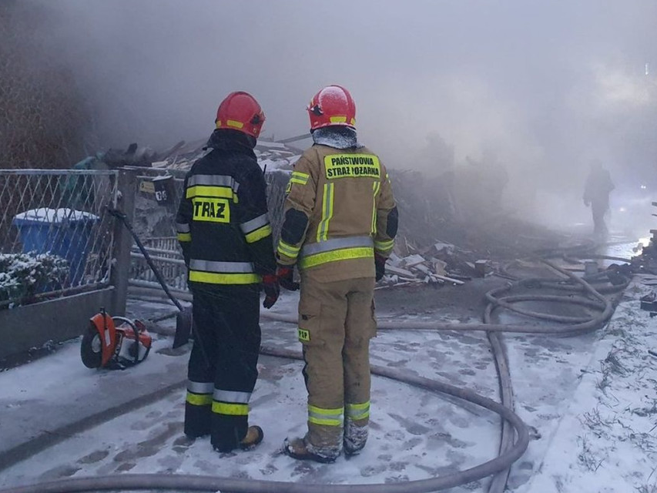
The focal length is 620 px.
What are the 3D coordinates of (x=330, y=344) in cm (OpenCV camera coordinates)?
(1, 49, 310)

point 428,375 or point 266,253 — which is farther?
point 428,375

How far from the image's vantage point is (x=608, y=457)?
10.6ft

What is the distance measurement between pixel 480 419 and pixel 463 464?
2.15ft

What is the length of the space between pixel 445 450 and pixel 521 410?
84cm

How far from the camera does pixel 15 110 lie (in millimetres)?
8335

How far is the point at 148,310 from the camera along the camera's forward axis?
6.08 metres

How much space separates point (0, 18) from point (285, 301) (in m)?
5.39

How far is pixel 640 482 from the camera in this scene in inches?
118

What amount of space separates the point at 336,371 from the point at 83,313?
279 cm

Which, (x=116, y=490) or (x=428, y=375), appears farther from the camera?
(x=428, y=375)

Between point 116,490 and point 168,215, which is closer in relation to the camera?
point 116,490

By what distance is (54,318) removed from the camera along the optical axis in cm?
476

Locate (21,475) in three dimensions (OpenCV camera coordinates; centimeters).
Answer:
(-146, 109, 296)

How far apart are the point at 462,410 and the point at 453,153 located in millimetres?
13506

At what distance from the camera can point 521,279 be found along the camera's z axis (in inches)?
360

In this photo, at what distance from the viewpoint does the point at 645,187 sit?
23438mm

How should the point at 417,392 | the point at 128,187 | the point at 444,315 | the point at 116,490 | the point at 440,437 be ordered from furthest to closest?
the point at 444,315, the point at 128,187, the point at 417,392, the point at 440,437, the point at 116,490

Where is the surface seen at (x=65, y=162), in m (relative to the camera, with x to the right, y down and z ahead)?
(-3.91, -1.25, 9.24)

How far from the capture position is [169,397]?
158 inches

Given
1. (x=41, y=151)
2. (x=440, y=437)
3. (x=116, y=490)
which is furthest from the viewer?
(x=41, y=151)

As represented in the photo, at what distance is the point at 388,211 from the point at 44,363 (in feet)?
9.20

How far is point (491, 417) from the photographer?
382 cm
